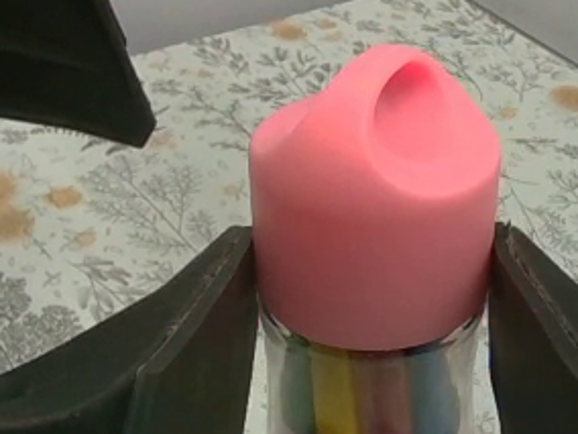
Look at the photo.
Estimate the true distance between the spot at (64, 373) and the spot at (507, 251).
2.8 in
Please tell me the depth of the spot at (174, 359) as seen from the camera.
3.5 in
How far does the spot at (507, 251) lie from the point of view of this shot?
5.0 in
